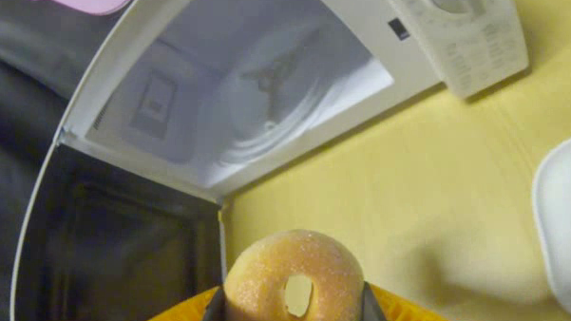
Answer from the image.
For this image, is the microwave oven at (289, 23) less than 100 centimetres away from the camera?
Yes.
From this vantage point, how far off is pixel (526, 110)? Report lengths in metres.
Close to 0.197 metres.
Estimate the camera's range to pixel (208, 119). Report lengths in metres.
Around 0.431 metres.
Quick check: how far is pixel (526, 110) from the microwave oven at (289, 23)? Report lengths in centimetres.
It comes to 33.8 centimetres.
